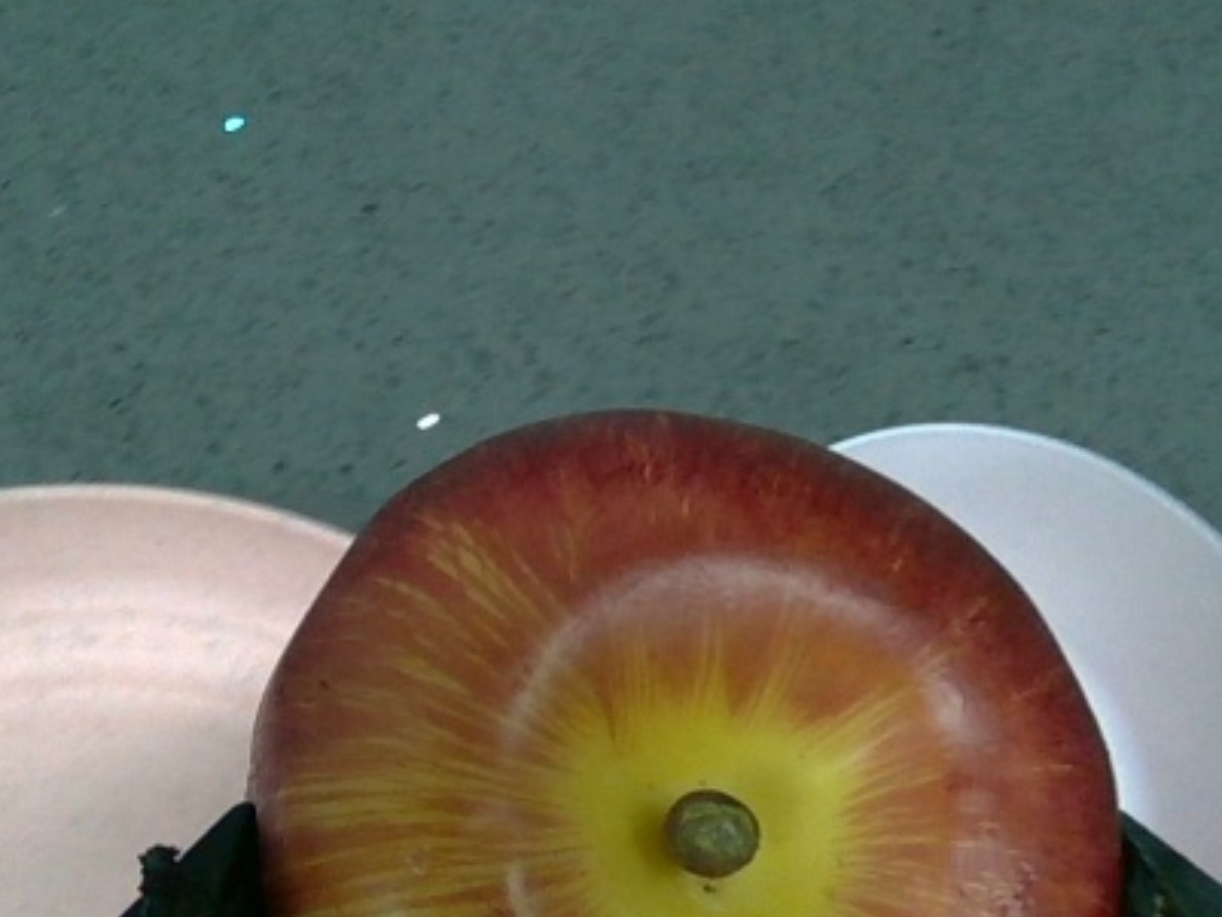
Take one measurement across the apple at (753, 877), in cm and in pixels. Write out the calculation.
Real span ≈ 6.3 cm
Edges: (265, 887), (1118, 870)
Apparent span = √((1118 - 265)² + (887 - 870)²) = 853 px
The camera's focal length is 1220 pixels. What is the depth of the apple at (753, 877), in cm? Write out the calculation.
Depth = focal length × real span / apparent span = 1220 × 6.3 / 853 = 9.0 cm
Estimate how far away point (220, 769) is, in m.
0.225
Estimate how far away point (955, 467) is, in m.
0.235
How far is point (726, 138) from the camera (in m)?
0.330
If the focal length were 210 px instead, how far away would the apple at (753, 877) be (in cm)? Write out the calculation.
Depth = focal length × real span / apparent span = 210 × 6.3 / 853 = 1.6 cm
